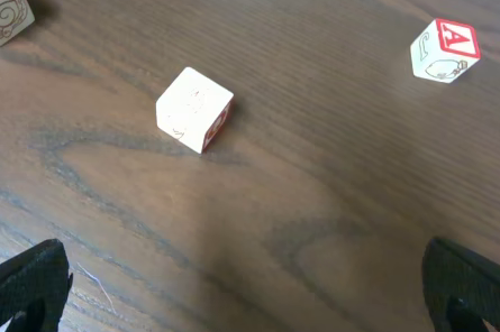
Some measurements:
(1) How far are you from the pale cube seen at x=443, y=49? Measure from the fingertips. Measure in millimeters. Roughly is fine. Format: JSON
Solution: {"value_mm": 217}
